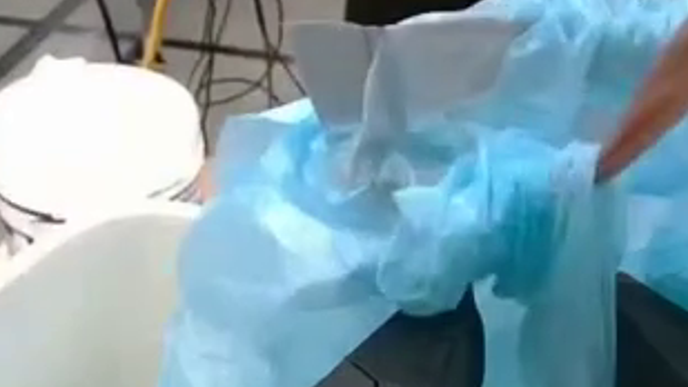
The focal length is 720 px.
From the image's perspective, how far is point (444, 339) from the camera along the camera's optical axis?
81mm

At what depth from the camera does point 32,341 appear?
0.681 feet

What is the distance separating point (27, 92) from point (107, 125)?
5.4 cm

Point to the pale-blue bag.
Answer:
(428, 199)

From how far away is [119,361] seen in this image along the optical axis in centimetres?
22.4

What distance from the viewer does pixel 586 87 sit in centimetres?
10.3

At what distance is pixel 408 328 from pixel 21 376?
155 millimetres

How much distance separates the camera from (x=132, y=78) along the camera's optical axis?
1.450 feet

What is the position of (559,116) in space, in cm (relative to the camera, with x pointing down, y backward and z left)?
(-1.1, -10.4, -3.2)

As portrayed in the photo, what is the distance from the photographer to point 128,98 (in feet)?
1.385

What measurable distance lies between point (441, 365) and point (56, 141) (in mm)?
353

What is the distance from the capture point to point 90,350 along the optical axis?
0.219 m

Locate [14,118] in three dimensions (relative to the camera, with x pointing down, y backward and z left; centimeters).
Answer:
(-3.8, -40.2, 16.4)

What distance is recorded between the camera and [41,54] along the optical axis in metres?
2.518
